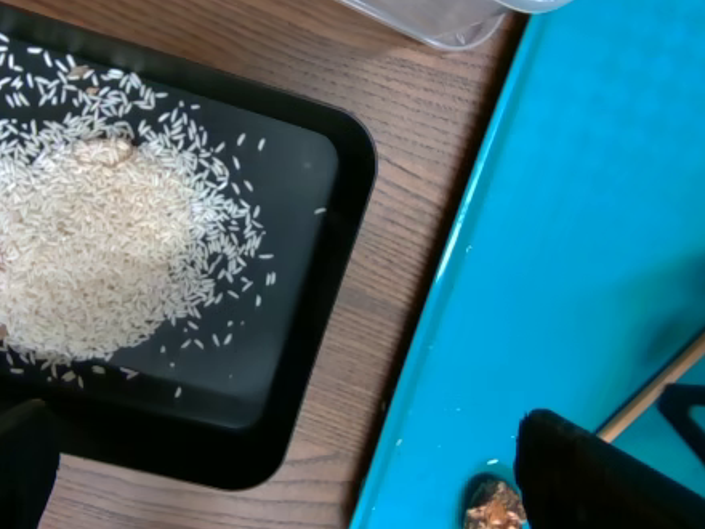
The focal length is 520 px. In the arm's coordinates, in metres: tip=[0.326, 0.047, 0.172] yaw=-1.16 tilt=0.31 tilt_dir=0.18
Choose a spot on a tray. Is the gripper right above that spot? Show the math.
Tray: pixel (628, 218)
Spot straight below the gripper: (263, 259)
Error right in the picture ≈ 0.195 m
Error up in the picture ≈ 0.022 m
Picture right, in the arm's axes = (cos(yaw), sin(yaw)) = (cos(-1.16), sin(-1.16)) = (0.399, -0.917)
Picture up, in the arm's axes = (-sin(yaw), cos(yaw)) = (0.917, 0.399)
Move = error right × picture right + error up × picture up = 0.195 × (0.399, -0.917) + 0.022 × (0.917, 0.399) = (0.098, -0.170) m
Target = tip + move = (0.326, 0.047) + (0.098, -0.170) = (0.424, -0.123) m
Distance to move = √(0.098² + (-0.170)²) = 0.196 m
Lined up (within 0.02 m)? 0.196 ≥ 0.02, so no
